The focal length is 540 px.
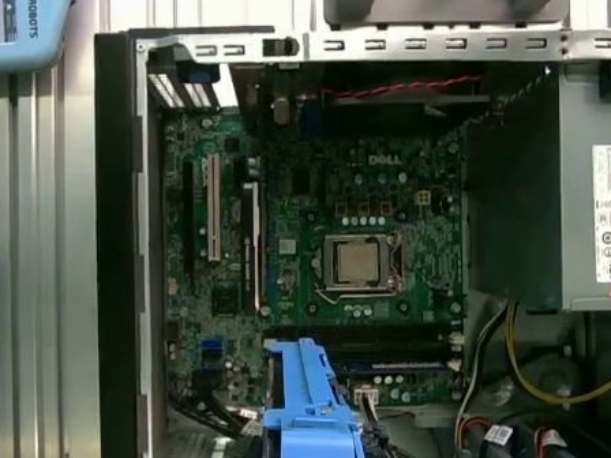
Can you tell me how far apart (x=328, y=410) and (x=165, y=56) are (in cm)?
22.7

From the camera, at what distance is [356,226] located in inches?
17.60

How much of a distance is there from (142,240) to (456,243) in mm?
269

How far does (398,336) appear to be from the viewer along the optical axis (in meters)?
0.441

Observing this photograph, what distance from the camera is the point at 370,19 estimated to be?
1.522 ft

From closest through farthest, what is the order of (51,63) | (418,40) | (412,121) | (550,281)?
(418,40) → (550,281) → (412,121) → (51,63)

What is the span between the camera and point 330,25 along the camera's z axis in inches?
18.45

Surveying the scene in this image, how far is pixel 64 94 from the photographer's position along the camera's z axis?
45.4 cm

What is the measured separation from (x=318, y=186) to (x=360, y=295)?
0.095 metres

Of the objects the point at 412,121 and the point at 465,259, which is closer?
the point at 412,121

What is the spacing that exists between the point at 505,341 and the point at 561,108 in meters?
0.195

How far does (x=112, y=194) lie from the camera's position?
11.16 inches

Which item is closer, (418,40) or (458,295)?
(418,40)

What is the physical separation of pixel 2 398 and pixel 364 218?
34.5 cm

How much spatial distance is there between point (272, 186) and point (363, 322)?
0.135m

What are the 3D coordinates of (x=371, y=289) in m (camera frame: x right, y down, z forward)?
(0.053, 0.050, 0.441)

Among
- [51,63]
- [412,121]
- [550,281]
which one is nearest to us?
[550,281]

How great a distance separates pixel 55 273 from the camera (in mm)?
449

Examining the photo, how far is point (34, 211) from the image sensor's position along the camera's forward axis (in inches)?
17.70

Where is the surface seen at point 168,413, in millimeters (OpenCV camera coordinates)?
(-115, 155, 440)

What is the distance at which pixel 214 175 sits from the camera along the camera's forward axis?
0.431m

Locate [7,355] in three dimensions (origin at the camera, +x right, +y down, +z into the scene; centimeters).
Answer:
(-25.6, 10.8, 44.4)
